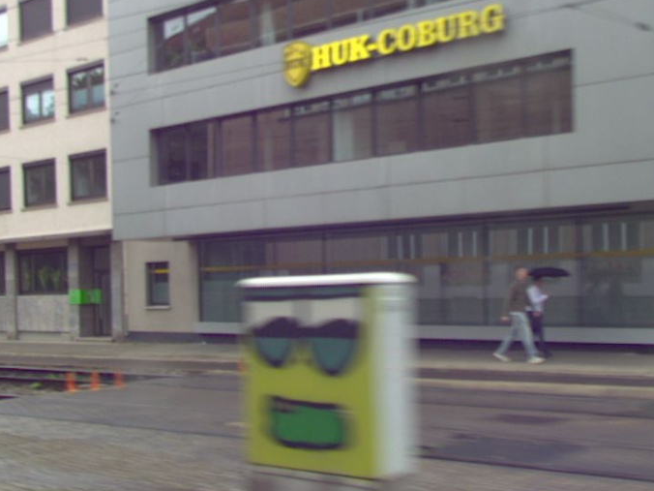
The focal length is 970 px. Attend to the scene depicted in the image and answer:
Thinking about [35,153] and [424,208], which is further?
[35,153]

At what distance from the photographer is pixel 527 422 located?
30.2 feet

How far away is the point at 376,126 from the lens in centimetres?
2445

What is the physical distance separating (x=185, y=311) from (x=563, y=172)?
49.2ft

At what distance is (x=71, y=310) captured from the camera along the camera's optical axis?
3388 cm

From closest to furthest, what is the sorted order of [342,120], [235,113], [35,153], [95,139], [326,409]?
[326,409] → [342,120] → [235,113] → [95,139] → [35,153]

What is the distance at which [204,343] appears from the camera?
91.9 feet

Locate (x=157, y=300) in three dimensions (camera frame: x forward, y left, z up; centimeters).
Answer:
(3124, 553, -175)

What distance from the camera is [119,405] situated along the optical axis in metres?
11.0

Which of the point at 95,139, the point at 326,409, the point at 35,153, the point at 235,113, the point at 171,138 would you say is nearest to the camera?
the point at 326,409

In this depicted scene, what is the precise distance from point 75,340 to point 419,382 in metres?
28.1

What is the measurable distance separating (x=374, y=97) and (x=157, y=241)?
10.1 meters

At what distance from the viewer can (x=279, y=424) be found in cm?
934

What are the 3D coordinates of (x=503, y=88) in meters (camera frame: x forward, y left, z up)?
(23.40, -4.21, 3.62)

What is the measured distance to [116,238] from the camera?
32.2 metres

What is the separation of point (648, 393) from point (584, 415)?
9.68 ft

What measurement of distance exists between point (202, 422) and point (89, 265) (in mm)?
25795

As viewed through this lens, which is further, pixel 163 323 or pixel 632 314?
pixel 163 323

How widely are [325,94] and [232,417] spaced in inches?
570

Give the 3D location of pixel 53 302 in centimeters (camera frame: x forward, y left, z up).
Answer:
(3469, 989, -201)

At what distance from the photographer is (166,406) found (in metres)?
10.8

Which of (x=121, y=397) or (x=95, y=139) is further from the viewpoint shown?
(x=95, y=139)

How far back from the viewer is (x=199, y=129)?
2815cm
